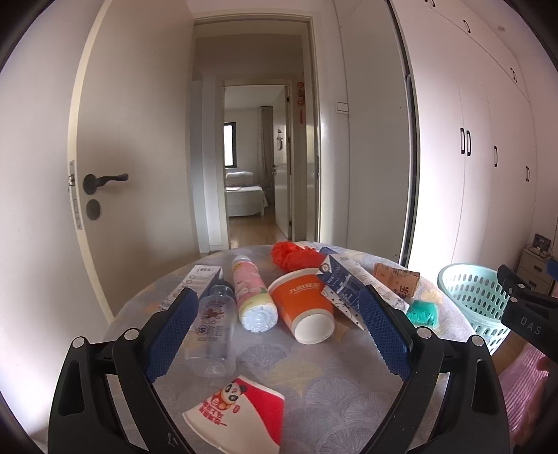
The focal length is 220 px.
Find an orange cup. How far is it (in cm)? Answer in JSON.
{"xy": [302, 308], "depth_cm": 25.1}
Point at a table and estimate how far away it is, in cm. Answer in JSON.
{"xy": [334, 384], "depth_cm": 18.2}
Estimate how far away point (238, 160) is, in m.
5.130
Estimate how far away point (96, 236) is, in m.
0.401
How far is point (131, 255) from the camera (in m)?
0.582
